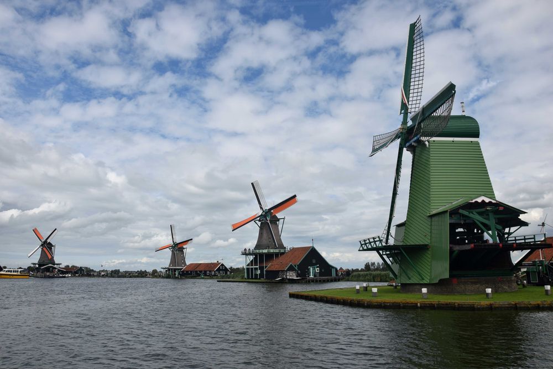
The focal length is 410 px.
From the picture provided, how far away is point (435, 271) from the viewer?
29719 millimetres

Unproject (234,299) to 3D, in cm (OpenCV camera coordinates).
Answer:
(-424, 1154, 4084)

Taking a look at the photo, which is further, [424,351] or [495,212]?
[495,212]

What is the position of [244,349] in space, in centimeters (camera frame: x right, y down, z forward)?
(-141, 717, 1772)

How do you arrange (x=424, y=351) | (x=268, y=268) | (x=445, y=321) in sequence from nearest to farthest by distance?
(x=424, y=351) → (x=445, y=321) → (x=268, y=268)

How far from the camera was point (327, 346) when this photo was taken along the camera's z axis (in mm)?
17578

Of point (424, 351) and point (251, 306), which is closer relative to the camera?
point (424, 351)

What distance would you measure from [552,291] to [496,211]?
686cm

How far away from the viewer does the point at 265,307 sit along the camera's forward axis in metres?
32.2

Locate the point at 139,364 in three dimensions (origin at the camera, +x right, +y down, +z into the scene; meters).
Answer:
(-5.30, 6.96, 15.77)

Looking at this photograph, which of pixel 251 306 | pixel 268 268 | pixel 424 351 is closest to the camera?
pixel 424 351

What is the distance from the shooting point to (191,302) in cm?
3944

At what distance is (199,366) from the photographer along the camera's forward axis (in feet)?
49.9

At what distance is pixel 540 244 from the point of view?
28.2 m

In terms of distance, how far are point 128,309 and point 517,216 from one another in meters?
31.5

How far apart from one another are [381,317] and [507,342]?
8.39m

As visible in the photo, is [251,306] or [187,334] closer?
[187,334]

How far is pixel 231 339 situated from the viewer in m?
20.0

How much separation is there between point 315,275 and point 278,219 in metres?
12.6

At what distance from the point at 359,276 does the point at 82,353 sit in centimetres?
6742

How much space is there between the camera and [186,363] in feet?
51.7

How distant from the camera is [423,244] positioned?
30.6 meters

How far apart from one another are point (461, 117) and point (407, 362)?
24595 mm
